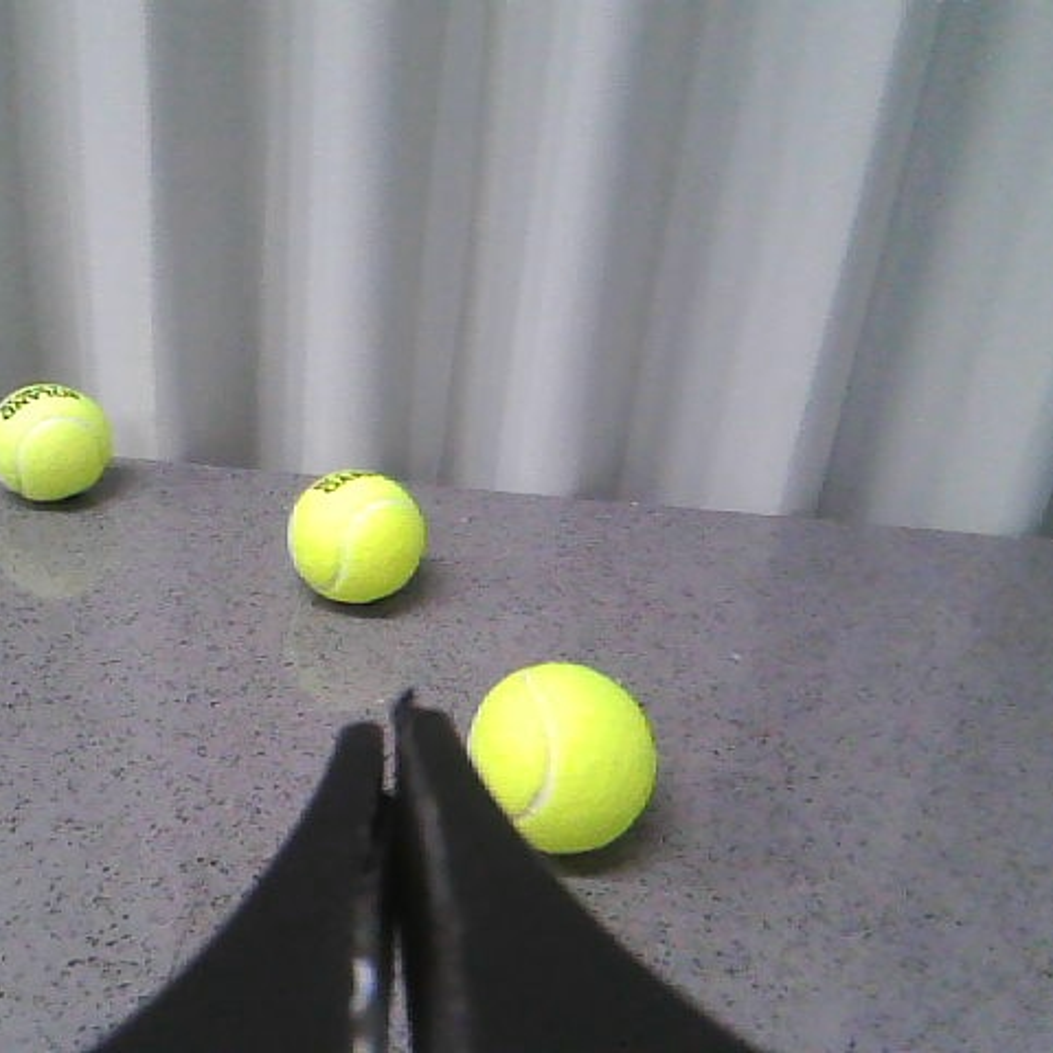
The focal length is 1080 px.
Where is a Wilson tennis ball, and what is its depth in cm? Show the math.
Pixel: (562, 746)
Opposite edges: (514, 674), (620, 832)
Apparent size = √((620 - 514)² + (832 - 674)²) = 190 px
Physical size ≈ 6.5 cm
Distance = focal length · physical size / apparent size = 1080 · 6.5 / 190 = 36.9 cm
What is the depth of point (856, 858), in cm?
40.6
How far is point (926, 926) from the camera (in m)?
0.378
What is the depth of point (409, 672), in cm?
49.8
